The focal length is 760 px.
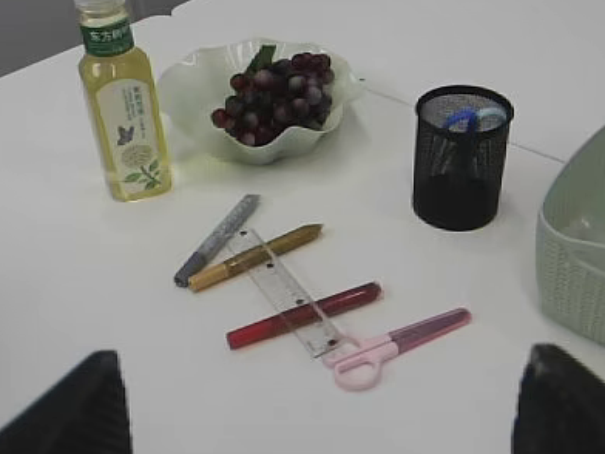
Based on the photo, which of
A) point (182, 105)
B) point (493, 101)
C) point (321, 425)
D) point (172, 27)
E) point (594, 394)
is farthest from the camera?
point (172, 27)

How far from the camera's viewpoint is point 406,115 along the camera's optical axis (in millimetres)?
833

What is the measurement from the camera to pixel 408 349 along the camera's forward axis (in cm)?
56.6

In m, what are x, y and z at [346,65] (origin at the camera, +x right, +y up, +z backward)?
(0.049, 0.178, -0.831)

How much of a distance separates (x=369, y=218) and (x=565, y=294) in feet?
0.666

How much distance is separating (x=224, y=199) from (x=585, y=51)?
1.663ft

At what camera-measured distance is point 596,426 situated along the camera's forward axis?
0.091 meters

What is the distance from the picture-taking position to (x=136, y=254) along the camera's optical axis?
0.670 m

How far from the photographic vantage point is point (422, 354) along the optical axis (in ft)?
1.848

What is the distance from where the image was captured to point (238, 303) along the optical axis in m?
0.615

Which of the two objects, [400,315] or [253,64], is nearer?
[400,315]

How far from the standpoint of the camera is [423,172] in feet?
2.164

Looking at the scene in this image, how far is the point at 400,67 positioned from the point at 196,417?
55.2cm

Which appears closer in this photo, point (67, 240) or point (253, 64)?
point (67, 240)

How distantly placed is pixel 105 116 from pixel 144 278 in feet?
0.490

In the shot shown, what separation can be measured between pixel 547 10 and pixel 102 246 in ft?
2.280

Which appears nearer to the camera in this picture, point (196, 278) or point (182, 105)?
point (196, 278)

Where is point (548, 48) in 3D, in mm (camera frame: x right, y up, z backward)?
(309, 224, -940)

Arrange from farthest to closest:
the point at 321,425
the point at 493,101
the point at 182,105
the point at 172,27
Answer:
the point at 172,27 > the point at 182,105 > the point at 493,101 > the point at 321,425

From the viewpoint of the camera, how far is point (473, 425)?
0.513 meters

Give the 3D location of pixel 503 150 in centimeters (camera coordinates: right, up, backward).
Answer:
(17.3, 6.6, -64.4)

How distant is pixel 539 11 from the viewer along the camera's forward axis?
1.026m

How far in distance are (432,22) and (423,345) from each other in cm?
58.8
